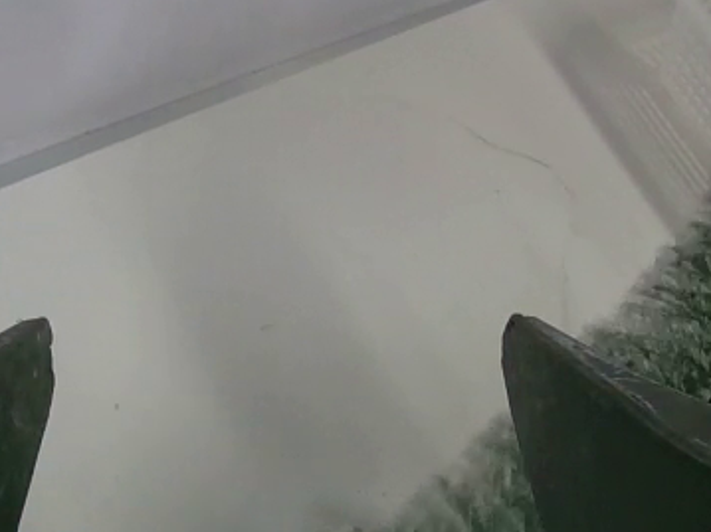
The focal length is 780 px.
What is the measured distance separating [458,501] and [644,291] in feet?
0.66

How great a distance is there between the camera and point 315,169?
56.0cm

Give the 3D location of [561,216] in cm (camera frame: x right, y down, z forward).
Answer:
(14.6, -3.7, 56.8)

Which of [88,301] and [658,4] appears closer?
[88,301]

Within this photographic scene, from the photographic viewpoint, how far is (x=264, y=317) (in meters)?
0.51

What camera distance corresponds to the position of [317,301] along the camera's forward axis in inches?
20.25

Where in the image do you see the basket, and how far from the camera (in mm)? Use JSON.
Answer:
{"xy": [696, 60], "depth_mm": 559}

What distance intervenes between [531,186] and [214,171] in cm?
23.1

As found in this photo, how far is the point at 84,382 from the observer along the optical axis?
0.47m

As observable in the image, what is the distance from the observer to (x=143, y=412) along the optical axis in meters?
0.47

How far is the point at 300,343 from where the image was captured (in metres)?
0.50

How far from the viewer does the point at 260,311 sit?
506 millimetres

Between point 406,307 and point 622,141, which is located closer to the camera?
point 406,307

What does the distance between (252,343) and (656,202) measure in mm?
313

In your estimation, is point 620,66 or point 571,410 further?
point 620,66

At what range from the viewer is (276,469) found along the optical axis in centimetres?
46.4

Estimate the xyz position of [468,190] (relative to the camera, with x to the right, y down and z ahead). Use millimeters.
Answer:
(80, -56, 567)

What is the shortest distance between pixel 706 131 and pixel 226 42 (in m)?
0.37
